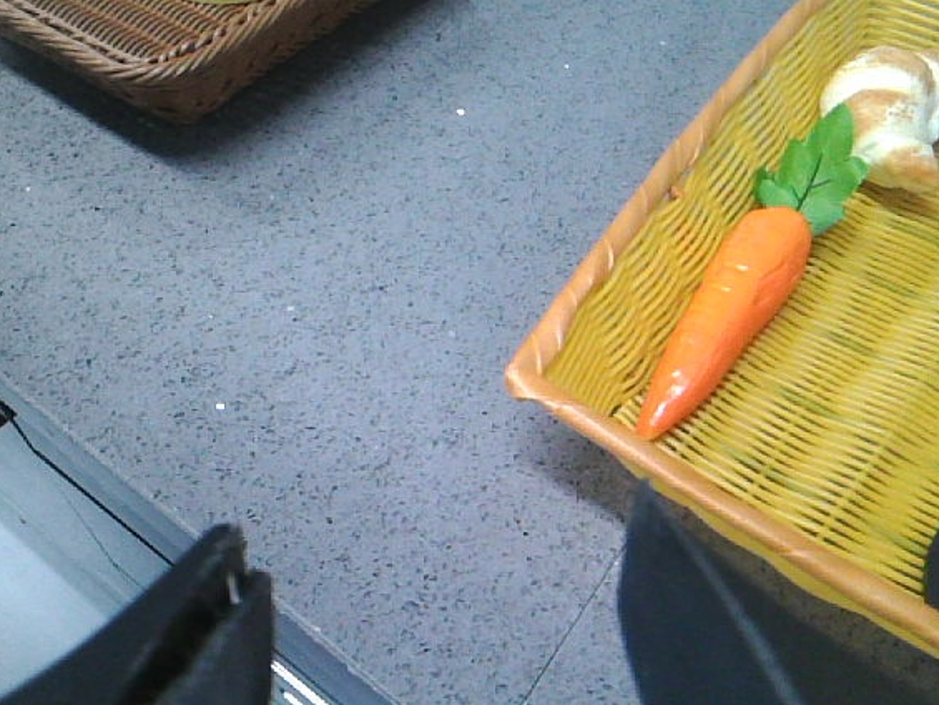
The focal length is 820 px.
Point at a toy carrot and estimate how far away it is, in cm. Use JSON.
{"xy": [755, 271], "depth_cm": 36.9}
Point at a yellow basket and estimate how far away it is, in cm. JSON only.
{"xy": [818, 459], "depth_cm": 35.2}
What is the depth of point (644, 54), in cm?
53.8
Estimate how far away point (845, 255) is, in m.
0.422
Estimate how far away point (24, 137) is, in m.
0.467
